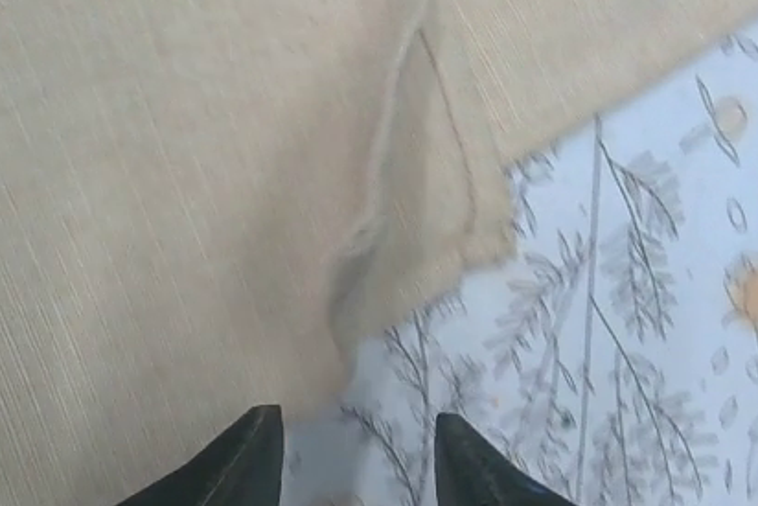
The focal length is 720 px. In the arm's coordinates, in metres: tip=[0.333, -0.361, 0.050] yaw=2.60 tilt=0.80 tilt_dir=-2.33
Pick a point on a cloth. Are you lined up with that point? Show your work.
Cloth: pixel (138, 149)
Where the gripper would land if lowered straight down: (333, 401)
Gap right in the image ~ -0.044 m
Gap up in the image ~ 0.059 m
Image right, in the arm's axes = (cos(yaw), sin(yaw)) = (cos(2.60), sin(2.60)) = (-0.857, 0.516)
Image up, in the arm's axes = (-sin(yaw), cos(yaw)) = (-0.516, -0.857)
Move = gap right * image right + gap up * image up = -0.044 * (-0.857, 0.516) + 0.059 * (-0.516, -0.857) = (0.007, -0.073) m
Goal = tip + move = (0.333, -0.361) + (0.007, -0.073) = (0.340, -0.434) m
Length of the move = sqrt(0.007**2 + (-0.073)**2) = 0.073 m
Lined up (within 0.02 m)? 0.073 >= 0.02, so no
